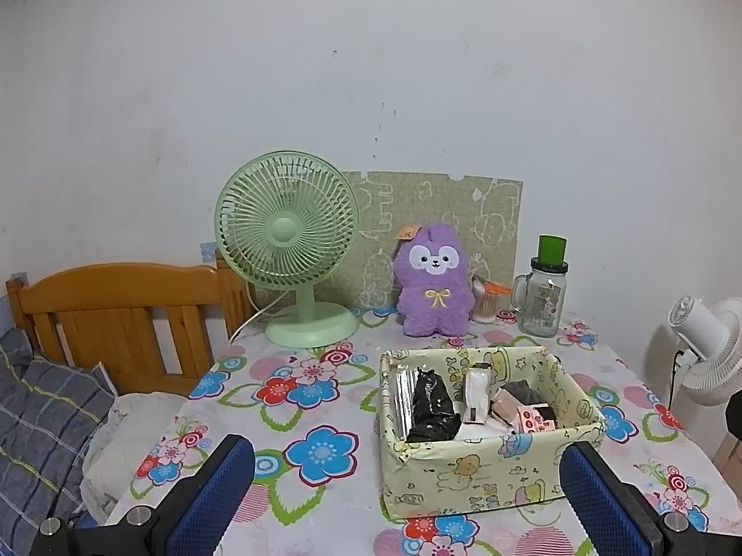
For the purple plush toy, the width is 132 millimeters.
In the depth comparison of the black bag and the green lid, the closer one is the black bag.
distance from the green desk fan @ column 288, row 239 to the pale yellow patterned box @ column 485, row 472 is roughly 394 millimeters
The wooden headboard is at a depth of 731 millimeters.
